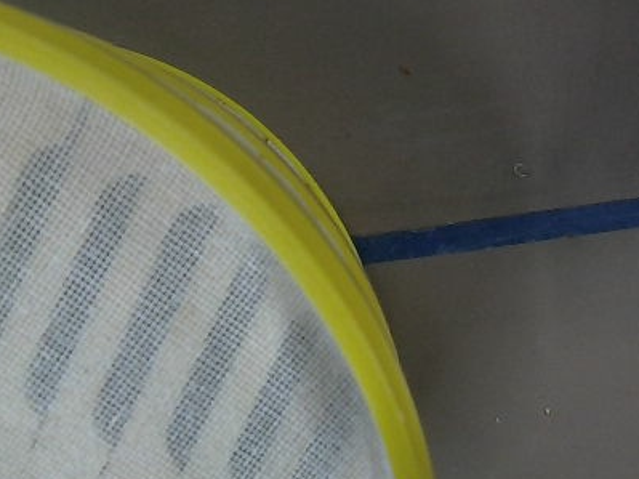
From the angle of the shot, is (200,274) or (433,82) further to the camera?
(433,82)

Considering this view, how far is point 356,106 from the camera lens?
240 mm

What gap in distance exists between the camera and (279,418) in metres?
0.16

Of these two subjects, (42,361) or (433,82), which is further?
(433,82)

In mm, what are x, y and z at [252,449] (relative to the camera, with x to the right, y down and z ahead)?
(-15, 47, 165)

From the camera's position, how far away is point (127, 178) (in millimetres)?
156

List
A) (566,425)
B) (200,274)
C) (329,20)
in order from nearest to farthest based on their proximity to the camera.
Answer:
(200,274) < (329,20) < (566,425)

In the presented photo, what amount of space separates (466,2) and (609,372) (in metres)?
0.13

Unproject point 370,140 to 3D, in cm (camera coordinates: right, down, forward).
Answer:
(1.7, -3.2, 24.1)

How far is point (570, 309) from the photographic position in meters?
0.25

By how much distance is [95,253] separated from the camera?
6.27 inches

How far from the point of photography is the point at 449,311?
0.821 ft

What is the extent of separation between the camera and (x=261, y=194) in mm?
124

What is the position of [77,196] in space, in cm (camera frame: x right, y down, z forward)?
(-4.9, -0.9, 15.7)

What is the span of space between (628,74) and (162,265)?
0.17 meters

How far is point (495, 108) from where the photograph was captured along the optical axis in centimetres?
24.0

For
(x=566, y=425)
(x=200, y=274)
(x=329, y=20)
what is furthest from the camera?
(x=566, y=425)

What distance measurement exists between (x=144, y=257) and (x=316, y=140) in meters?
0.10

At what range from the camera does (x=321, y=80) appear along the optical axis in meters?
0.24

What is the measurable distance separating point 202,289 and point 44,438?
0.05 m

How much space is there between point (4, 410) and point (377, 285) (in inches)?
4.85

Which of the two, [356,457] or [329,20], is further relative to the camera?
[329,20]
